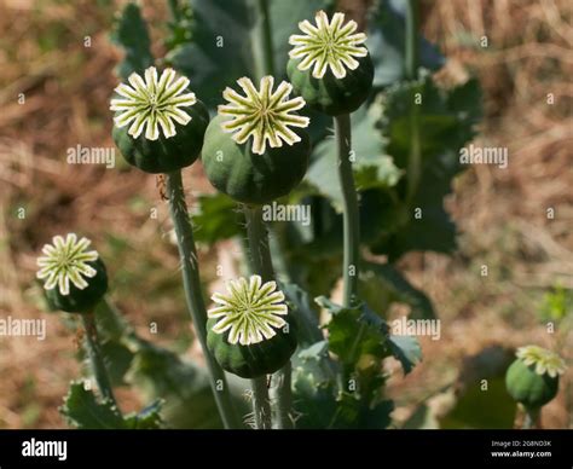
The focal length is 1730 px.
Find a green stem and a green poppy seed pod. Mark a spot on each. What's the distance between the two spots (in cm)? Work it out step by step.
Green stem: pixel (196, 294), depth ≈ 74.5 cm
Green poppy seed pod: pixel (256, 144), depth ≈ 66.7 cm
Offset in the image plane ≈ 6.6 cm
Depth offset = 74.5 - 66.7 = 7.8 cm
Straight-line distance = sqrt(offset in the image plane^2 + depth offset^2) = sqrt(6.6^2 + 7.8^2) = 10.2 cm
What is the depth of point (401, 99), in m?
0.980
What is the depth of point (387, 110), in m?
0.985
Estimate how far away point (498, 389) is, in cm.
98.1
